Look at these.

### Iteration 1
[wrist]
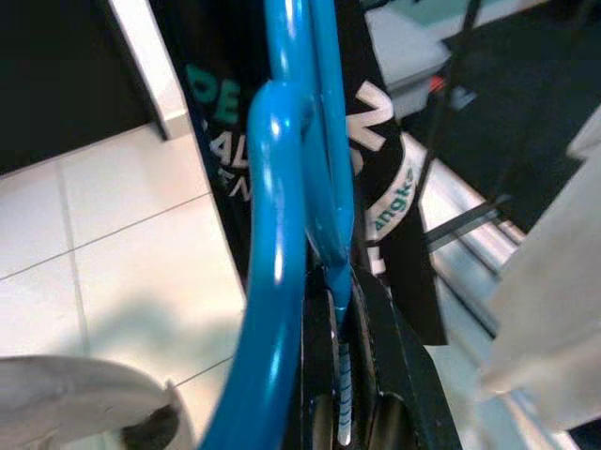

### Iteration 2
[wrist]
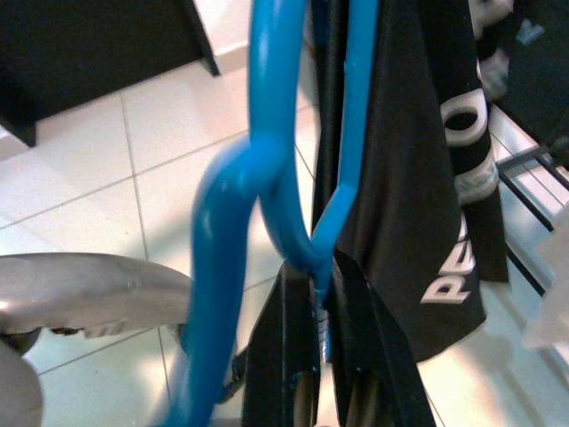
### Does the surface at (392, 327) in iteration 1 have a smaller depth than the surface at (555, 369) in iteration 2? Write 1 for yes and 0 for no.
1

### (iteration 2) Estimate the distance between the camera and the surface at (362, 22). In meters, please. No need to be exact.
Roughly 0.11 m

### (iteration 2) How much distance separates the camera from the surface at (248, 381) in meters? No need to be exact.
Roughly 0.07 m

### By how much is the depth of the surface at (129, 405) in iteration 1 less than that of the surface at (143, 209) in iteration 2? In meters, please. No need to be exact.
0.57 m

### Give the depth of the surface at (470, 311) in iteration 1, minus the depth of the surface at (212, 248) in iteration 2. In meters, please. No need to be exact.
0.82 m

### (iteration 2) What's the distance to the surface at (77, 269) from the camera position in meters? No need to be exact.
Roughly 0.39 m

